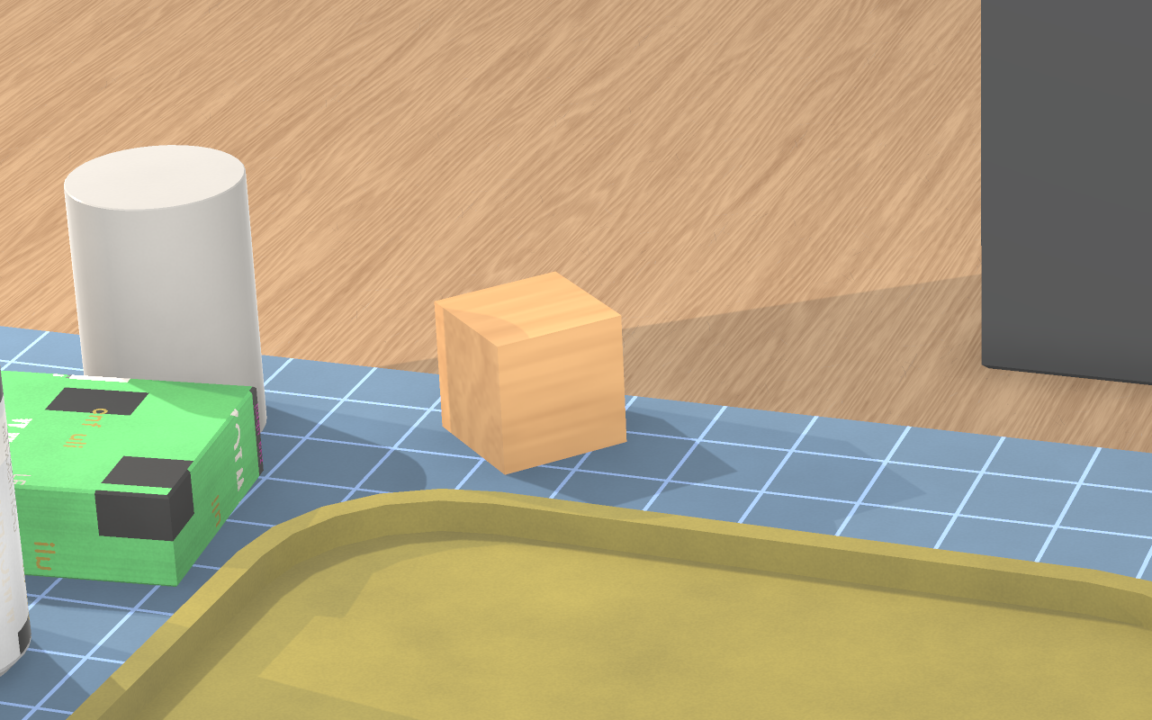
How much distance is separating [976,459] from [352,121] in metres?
2.128

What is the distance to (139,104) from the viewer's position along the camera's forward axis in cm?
320.9

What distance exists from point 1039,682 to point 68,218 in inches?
12.37

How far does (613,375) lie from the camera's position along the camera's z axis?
3.485 feet

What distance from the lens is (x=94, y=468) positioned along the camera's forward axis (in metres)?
1.008

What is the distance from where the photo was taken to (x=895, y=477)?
3.423ft

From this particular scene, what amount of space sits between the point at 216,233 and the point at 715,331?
5.464 feet

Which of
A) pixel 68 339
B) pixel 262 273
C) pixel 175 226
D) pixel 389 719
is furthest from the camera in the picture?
pixel 262 273

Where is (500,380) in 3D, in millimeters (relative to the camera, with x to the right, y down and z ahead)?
(-21, 6, 1044)

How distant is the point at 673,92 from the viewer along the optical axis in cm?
317.8

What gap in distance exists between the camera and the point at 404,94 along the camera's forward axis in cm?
320.2

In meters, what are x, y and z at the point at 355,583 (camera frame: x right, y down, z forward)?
(-0.058, 0.059, 0.992)

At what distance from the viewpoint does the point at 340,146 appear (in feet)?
10.148

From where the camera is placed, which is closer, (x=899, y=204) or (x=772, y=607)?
(x=772, y=607)

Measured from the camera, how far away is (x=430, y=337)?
272.0 cm

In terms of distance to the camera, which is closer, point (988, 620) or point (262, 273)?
point (988, 620)

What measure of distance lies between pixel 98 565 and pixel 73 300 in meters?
1.830
